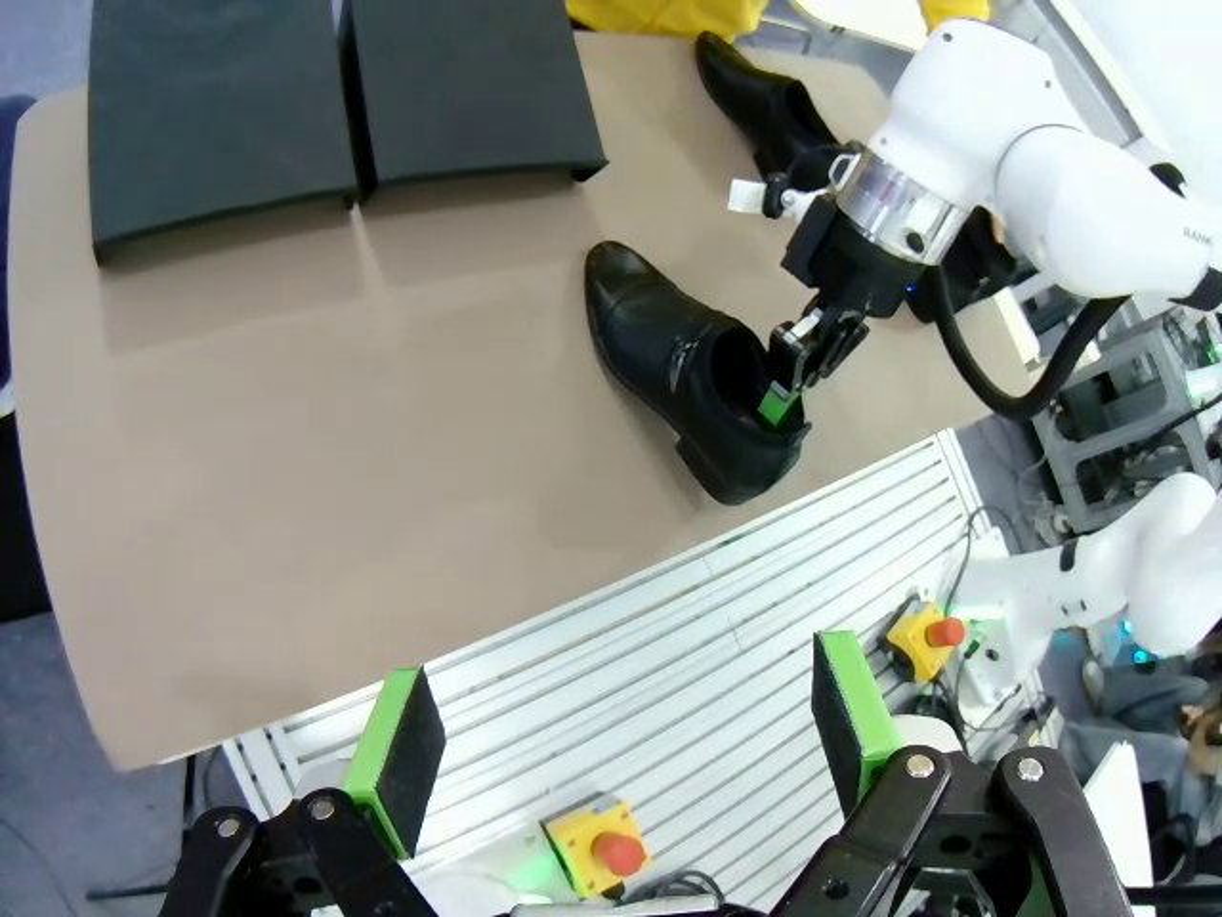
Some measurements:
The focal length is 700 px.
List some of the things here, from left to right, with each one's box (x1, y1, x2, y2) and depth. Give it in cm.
black box: [90, 0, 357, 258], 41.2 cm
black box: [340, 0, 607, 193], 51.2 cm

